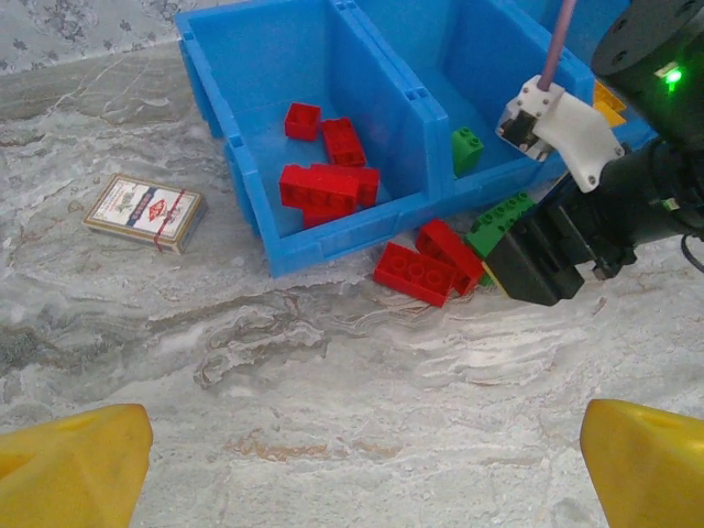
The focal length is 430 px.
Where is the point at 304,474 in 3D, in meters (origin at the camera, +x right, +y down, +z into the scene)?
(-0.037, 0.146, 0.299)

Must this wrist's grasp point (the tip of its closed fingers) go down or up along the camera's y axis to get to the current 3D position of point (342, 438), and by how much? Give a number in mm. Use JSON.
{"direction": "down", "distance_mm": 91}

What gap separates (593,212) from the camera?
0.263 m

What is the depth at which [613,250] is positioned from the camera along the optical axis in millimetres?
266

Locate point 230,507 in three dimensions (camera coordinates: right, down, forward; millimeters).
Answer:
(-85, 162, 286)

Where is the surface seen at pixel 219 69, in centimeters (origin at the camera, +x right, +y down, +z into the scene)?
(-13.5, -19.0, 41.9)

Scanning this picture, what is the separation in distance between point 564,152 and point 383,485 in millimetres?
252

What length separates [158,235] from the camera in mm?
368

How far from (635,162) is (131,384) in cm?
36.8

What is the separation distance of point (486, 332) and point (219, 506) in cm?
24.0

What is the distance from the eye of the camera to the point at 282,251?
325 mm

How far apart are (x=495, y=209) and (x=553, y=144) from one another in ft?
0.424

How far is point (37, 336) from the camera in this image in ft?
1.101

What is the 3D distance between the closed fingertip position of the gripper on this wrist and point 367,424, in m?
0.241

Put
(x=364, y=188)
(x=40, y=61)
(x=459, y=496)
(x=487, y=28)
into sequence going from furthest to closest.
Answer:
1. (x=40, y=61)
2. (x=487, y=28)
3. (x=364, y=188)
4. (x=459, y=496)

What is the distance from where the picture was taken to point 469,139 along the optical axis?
0.428 meters

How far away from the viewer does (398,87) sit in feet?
1.126

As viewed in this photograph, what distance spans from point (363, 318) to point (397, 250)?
65mm

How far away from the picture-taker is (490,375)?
344 millimetres

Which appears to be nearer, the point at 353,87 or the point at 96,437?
the point at 96,437

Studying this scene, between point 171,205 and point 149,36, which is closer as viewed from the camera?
point 171,205

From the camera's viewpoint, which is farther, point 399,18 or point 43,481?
point 399,18

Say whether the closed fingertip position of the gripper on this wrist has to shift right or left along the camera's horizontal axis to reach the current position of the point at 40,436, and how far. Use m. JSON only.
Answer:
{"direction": "left", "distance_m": 0.057}

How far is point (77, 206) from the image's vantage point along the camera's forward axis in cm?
40.0

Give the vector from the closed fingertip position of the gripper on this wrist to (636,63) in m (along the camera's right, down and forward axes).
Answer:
(0.116, -0.120, 0.086)

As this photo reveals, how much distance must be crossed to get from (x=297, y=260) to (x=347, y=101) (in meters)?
0.198

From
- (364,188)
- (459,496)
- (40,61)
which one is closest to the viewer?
(459,496)
